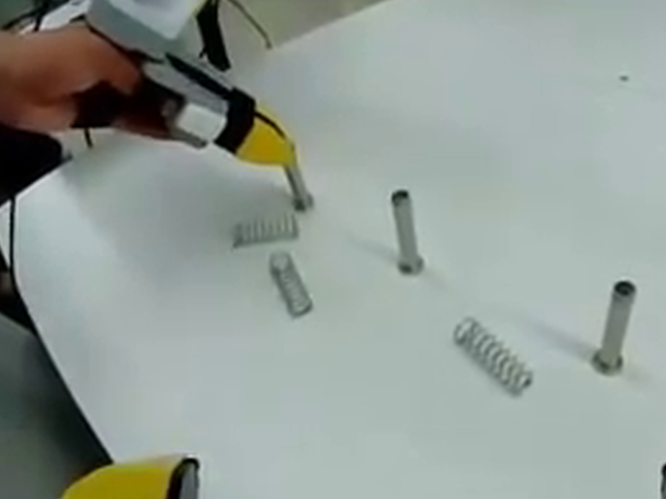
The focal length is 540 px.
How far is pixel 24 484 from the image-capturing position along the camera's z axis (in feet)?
0.831

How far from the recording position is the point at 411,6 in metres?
0.843

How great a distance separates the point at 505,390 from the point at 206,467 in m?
0.165

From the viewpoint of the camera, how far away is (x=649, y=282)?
296mm

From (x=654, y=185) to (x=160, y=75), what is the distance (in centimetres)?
36.7

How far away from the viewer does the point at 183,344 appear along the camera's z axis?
344 millimetres

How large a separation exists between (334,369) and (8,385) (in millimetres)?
226

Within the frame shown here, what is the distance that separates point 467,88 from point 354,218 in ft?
0.796

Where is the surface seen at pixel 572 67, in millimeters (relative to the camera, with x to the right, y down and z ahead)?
(268, -209, 551)

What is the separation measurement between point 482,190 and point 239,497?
11.11 inches

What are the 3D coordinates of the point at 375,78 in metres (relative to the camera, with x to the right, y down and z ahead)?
(0.046, -0.201, 0.612)

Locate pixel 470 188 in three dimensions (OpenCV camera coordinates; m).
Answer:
(0.106, -0.048, 0.411)

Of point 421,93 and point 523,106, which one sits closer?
point 523,106

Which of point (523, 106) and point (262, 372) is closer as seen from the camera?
point (262, 372)

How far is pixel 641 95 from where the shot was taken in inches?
18.82

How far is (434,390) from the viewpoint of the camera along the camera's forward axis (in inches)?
10.96

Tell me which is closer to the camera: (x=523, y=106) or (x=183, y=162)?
(x=523, y=106)

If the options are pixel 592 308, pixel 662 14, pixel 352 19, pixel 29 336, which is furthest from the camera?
pixel 352 19

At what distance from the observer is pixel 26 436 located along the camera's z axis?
290mm

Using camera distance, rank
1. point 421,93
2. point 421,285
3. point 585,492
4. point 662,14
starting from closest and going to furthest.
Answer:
point 585,492 < point 421,285 < point 421,93 < point 662,14

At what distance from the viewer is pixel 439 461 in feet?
0.807

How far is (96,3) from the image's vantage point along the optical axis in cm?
29.2

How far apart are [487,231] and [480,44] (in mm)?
388
